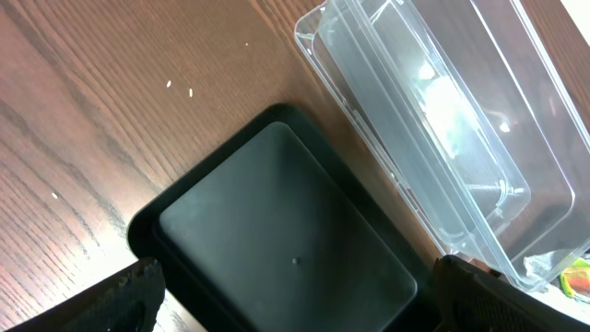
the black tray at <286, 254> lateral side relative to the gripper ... left
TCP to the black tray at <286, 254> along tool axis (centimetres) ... 16
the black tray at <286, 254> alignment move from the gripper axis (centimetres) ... left by 1, then down by 14
